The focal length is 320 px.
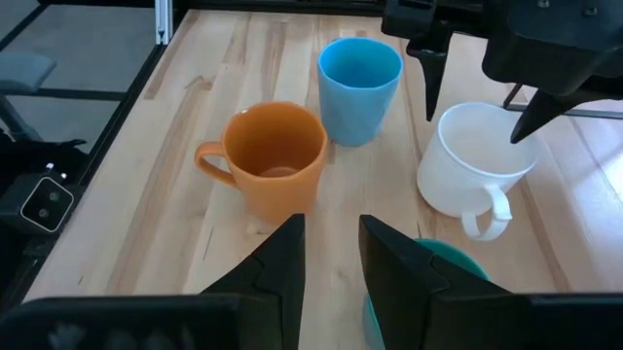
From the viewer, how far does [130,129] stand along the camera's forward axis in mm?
394

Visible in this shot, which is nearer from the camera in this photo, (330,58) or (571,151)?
(330,58)

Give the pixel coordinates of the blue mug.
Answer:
(360,83)

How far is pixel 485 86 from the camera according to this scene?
444mm

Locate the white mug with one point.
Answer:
(471, 159)

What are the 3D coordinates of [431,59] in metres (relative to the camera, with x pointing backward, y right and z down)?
(-0.230, 0.089, -0.085)

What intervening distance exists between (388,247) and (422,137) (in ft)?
1.11

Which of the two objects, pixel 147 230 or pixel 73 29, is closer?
pixel 147 230

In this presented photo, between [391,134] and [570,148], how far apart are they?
219 mm

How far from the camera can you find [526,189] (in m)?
0.35

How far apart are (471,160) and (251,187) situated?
226 mm

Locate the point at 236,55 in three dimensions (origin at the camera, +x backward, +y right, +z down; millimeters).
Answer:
(-480, -113, -182)

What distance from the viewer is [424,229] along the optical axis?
0.32m

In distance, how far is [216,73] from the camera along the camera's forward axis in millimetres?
456

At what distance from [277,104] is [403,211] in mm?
170

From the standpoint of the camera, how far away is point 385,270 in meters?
0.08

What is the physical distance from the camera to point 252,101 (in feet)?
1.39

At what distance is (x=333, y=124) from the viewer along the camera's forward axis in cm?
36.1

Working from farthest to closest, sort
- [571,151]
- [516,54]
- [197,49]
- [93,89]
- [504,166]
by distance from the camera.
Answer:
[93,89]
[197,49]
[571,151]
[504,166]
[516,54]

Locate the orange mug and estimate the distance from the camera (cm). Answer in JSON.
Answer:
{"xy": [277, 155], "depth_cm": 32.3}
